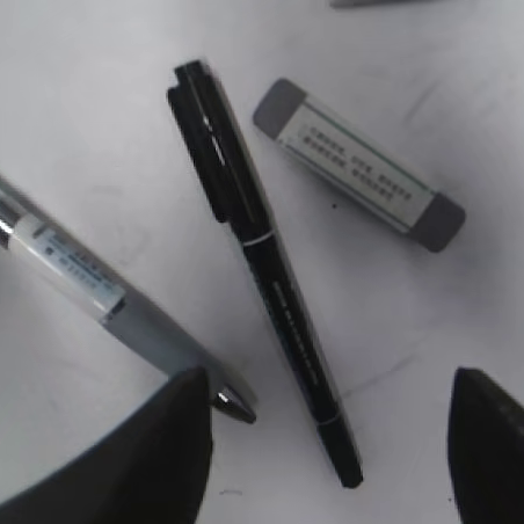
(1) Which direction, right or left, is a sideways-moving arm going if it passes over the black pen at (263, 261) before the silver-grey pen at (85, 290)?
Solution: left
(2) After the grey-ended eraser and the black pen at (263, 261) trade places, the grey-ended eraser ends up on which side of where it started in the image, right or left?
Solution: left
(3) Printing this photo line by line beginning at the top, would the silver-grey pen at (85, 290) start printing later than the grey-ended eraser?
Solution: yes
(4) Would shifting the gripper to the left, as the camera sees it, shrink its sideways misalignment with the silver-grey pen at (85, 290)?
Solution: yes
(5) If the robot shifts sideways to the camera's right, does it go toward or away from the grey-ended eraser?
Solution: toward
